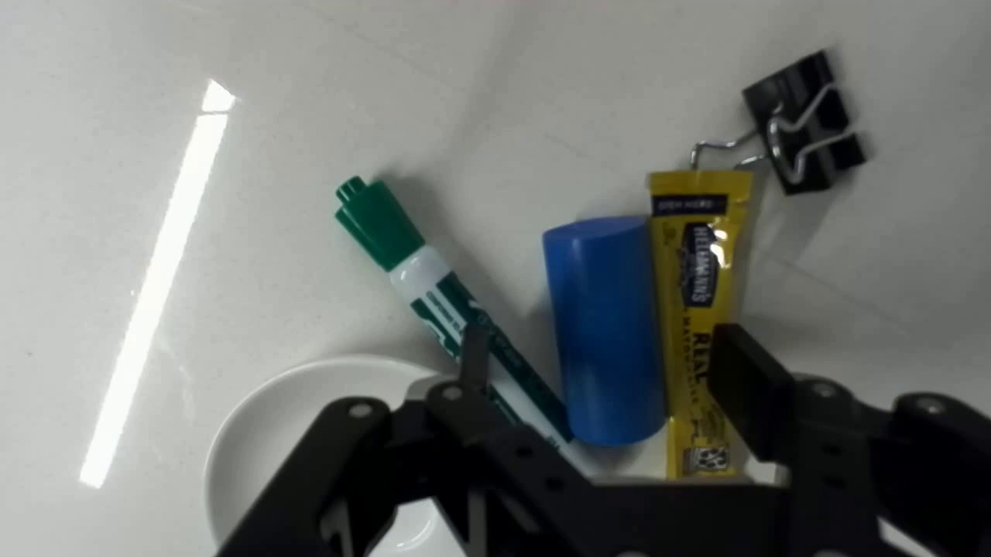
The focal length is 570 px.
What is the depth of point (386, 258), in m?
0.166
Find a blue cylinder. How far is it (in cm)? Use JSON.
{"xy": [605, 332], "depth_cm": 14.9}
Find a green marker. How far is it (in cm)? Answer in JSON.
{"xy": [387, 224], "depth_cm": 16.4}
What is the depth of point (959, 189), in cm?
15.3
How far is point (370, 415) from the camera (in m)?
0.111
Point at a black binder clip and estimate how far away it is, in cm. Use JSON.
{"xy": [809, 124], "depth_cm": 14.6}
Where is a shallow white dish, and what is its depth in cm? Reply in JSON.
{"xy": [258, 432], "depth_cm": 19.5}
